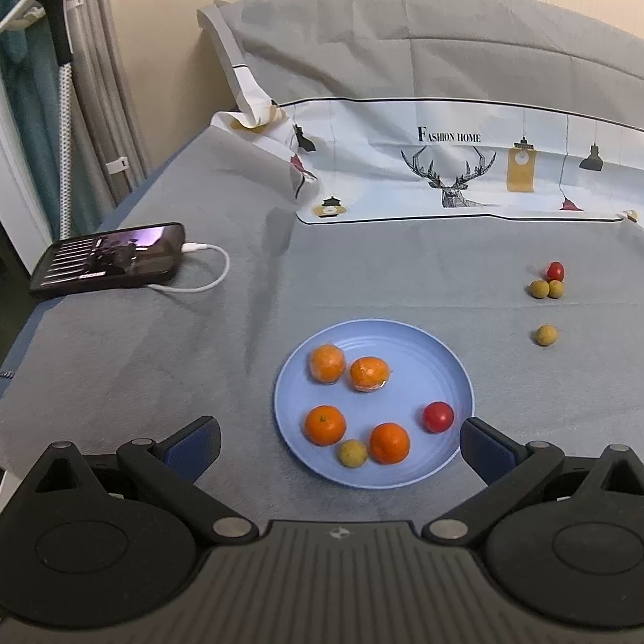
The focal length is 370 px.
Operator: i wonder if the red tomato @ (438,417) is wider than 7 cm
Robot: No
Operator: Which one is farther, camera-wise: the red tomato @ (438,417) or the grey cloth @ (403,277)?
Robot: The grey cloth
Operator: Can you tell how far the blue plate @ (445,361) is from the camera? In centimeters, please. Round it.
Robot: 39 cm
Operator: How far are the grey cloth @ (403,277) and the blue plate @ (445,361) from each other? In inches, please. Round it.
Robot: 7 in
